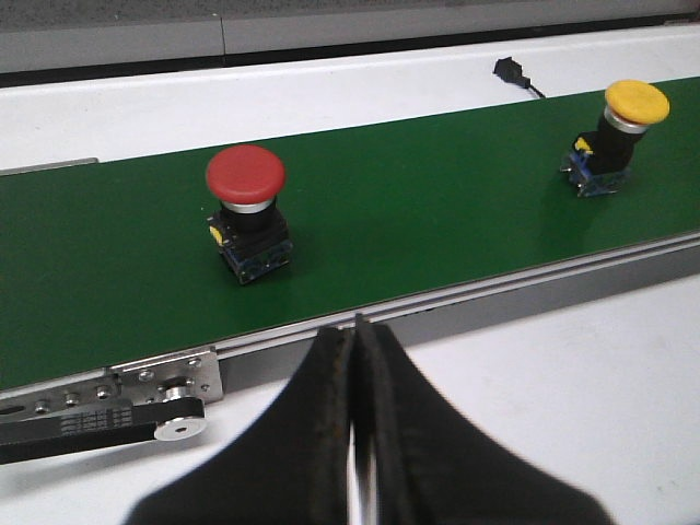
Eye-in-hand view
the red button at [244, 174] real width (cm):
4
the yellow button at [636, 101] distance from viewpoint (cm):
33
